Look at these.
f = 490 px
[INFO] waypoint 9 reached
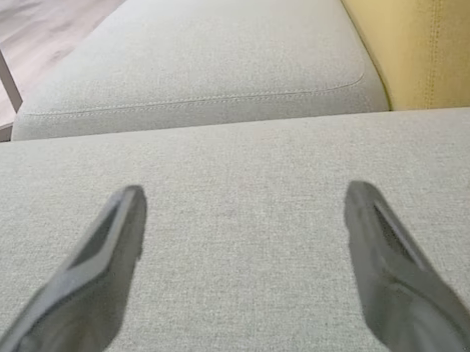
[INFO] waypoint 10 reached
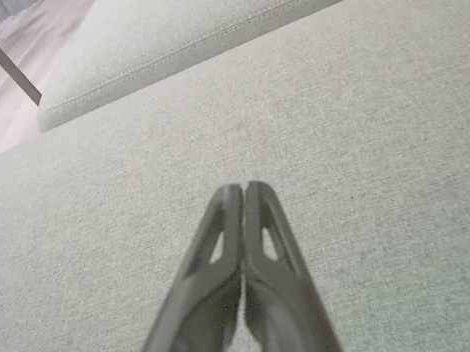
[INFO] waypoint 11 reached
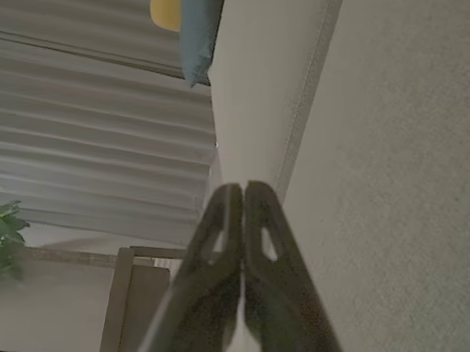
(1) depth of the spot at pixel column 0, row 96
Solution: 3892 mm.
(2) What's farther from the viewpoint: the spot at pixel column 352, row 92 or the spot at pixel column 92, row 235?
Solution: The spot at pixel column 92, row 235.
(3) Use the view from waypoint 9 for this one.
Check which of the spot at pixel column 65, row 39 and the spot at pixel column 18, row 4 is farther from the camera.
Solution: The spot at pixel column 18, row 4.
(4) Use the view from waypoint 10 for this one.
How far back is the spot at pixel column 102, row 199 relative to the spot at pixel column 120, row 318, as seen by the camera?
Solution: 87 mm.
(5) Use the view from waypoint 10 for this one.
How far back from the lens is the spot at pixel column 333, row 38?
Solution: 381 mm.
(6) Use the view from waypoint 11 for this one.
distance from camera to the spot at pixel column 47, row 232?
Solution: 4310 mm.
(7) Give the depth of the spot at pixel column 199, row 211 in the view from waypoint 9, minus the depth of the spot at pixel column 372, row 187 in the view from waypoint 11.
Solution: 86 mm.
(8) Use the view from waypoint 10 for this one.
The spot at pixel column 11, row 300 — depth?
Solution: 314 mm.
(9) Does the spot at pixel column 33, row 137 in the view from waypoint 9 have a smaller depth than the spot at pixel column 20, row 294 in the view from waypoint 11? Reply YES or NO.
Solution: YES.
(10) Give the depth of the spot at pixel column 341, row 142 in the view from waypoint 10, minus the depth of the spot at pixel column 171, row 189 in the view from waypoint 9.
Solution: -115 mm.
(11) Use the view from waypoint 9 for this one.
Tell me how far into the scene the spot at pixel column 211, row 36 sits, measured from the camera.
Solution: 800 mm.
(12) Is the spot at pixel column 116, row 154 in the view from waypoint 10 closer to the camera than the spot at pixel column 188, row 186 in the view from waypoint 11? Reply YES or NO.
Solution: YES.
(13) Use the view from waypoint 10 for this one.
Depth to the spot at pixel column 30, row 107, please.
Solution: 1894 mm.
